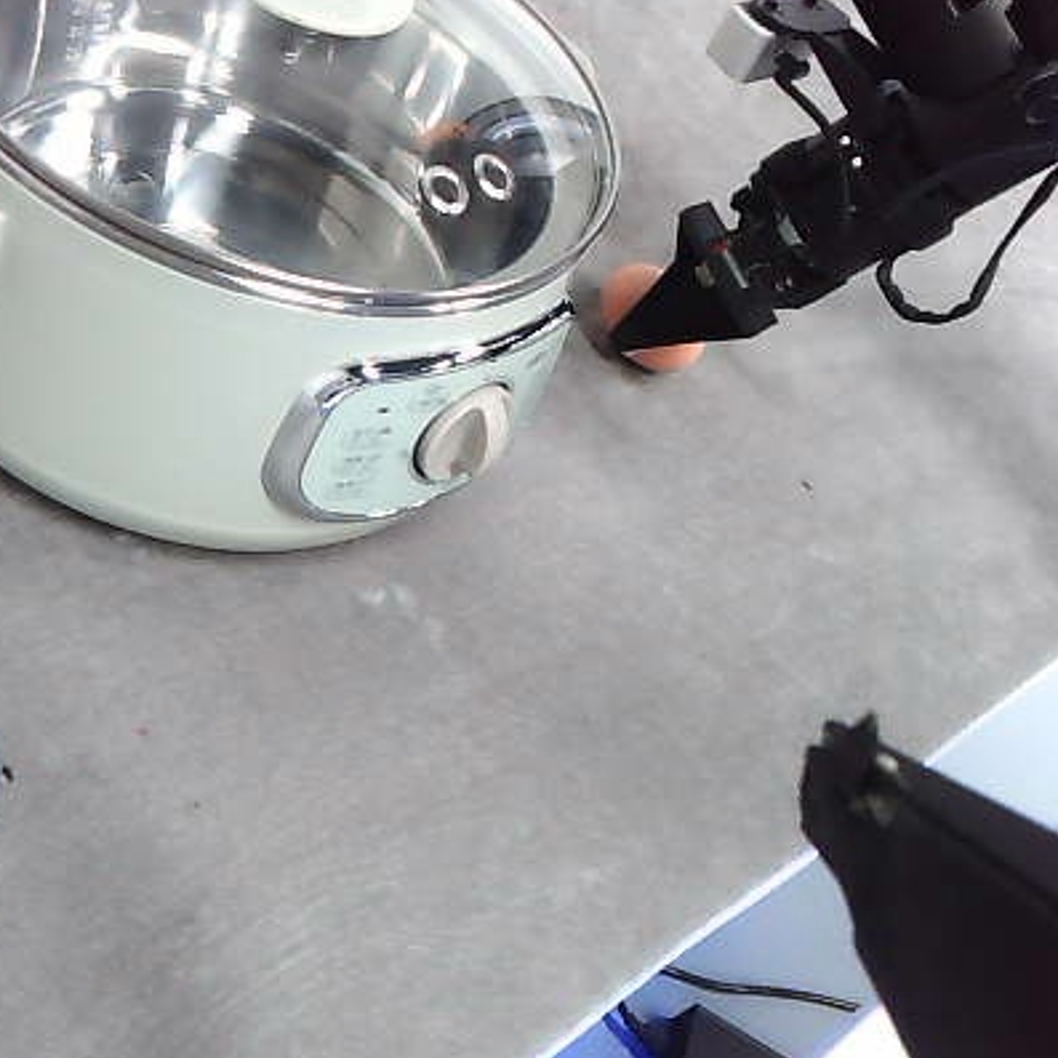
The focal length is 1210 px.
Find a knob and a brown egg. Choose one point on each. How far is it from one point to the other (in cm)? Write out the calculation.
Knob: pixel (459, 443), depth ~ 39.7 cm
Brown egg: pixel (632, 281), depth ~ 58.2 cm
Gap across the image ~ 12.9 cm
Depth gap = 58.2 - 39.7 = 18.5 cm
Straight-line distance = sqrt(gap across the image**2 + depth gap**2) = sqrt(12.9**2 + 18.5**2) = 22.6 cm
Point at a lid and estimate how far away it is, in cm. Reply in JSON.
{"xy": [75, 9], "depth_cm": 43.7}
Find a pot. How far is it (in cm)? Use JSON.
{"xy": [275, 315], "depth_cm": 33.2}
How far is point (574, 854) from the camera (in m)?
0.41
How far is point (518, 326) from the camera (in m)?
0.38
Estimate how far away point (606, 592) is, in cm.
49.4
